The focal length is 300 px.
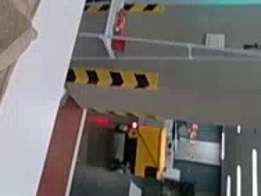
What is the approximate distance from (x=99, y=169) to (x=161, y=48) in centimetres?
231.6

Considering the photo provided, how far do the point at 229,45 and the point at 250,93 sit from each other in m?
0.36

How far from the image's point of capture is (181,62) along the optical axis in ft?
7.23

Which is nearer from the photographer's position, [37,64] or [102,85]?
[37,64]

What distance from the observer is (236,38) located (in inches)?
87.91

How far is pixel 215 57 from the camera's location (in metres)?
2.20

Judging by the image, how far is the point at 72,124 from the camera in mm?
2964

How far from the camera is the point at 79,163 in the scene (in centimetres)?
329.3

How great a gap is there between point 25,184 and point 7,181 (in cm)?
5.2

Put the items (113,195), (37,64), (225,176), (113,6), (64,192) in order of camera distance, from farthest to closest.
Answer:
(225,176) → (113,195) → (64,192) → (113,6) → (37,64)

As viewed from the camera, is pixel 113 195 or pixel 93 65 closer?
pixel 93 65

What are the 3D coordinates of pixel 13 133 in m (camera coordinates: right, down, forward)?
(-0.162, 0.051, 0.401)

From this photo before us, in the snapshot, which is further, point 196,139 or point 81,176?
point 196,139

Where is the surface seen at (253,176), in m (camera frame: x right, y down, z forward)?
(3.047, 1.953, 8.574)

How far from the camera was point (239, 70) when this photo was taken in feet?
6.99

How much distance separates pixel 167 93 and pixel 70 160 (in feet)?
4.16

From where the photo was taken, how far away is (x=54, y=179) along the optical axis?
2.66 m

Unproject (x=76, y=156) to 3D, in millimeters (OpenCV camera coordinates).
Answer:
(-566, 607, 3157)

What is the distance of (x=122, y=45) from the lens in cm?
209.4

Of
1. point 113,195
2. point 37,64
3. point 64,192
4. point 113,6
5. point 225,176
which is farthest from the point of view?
point 225,176

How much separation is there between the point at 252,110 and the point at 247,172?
7567mm

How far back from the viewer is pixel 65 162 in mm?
2875

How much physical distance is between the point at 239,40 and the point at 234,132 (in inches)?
393.60
